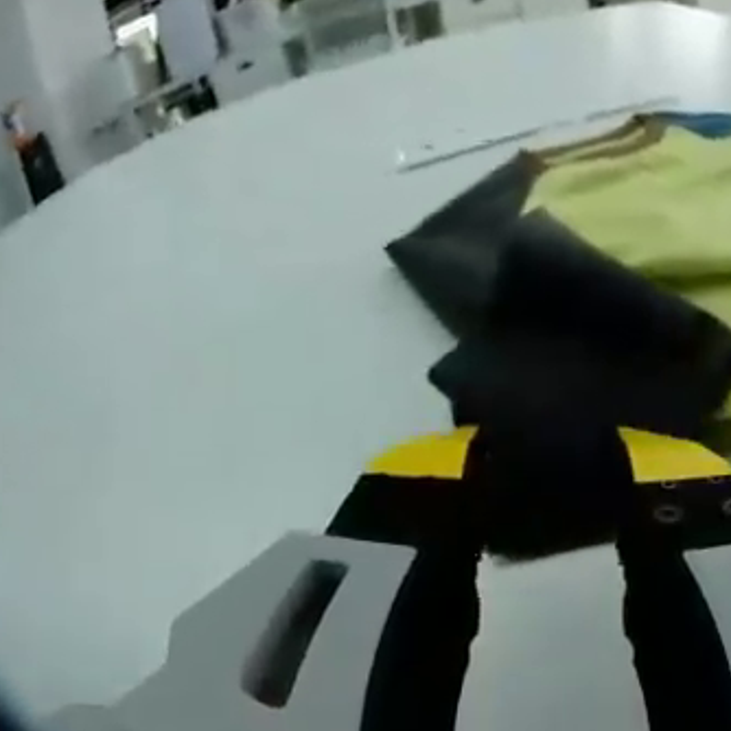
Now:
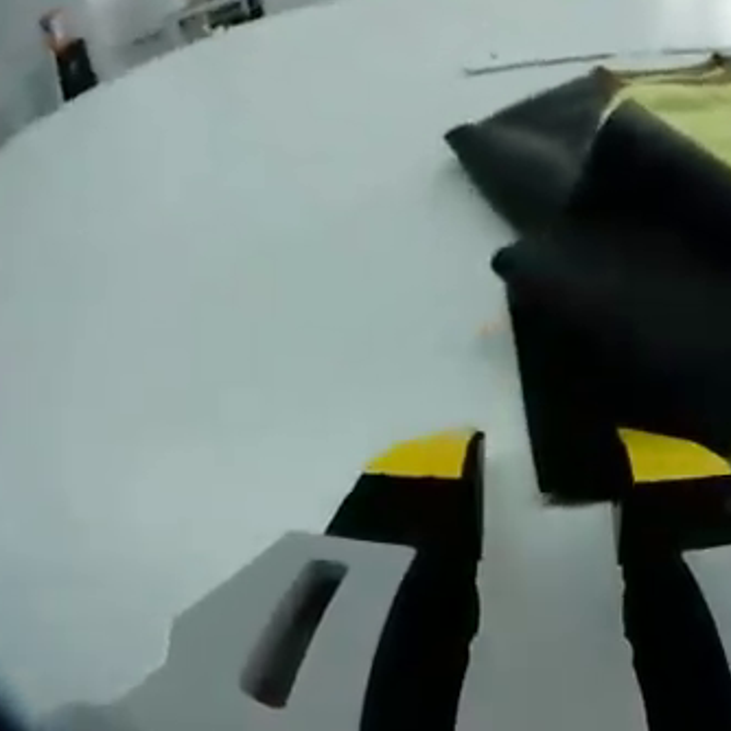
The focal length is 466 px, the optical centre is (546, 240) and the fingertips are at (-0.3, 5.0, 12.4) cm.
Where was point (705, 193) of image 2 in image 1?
[600, 293]
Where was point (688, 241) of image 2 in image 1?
[584, 342]
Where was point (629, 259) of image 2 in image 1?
[534, 364]
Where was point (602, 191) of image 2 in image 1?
[510, 305]
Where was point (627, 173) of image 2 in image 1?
[534, 283]
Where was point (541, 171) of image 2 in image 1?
[466, 279]
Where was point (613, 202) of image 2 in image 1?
[523, 314]
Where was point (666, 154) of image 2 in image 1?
[557, 262]
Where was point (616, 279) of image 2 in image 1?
[533, 384]
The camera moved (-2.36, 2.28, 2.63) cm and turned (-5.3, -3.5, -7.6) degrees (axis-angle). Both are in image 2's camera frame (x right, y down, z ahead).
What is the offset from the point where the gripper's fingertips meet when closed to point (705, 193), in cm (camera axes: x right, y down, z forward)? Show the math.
Same point in image 1: (600, 293)
Lens distortion: too large to triangulate
Estimated depth ≈ 14.2 cm
Right of the camera ≈ 5.1 cm
Down from the camera ≈ -1.5 cm
Offset = (right, down, depth) - fingertips = (5.1, -1.5, 14.2) - (-0.3, 5.0, 12.4) = (5.4, -6.5, 1.8) cm
Between the fingers? no
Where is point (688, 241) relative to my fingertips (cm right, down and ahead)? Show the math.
Same point in image 1: (584, 342)
Lens distortion: small
Corrected for the turn = (584, 342) rotated by (5.3, 3.5, 7.6) degrees = (601, 304)
Shift in x = 601 - 688 = -87 px
Pixels from centre = 601 - 546 = 55 px
Depth = (focal length * move right - pixels from centre * move ahead) / shift = (466 * (-2.36) - 55 * 2.63) / (-87) = (-1099.76 - 144.65) / (-87) = -1244.41 / (-87) = 14.3 cm
Right of the camera ≈ 4.5 cm
Down from the camera ≈ 0.1 cm
Offset = (right, down, depth) - fingertips = (4.5, 0.1, 14.3) - (-0.3, 5.0, 12.4) = (4.8, -4.9, 1.9) cm
Between the fingers? no
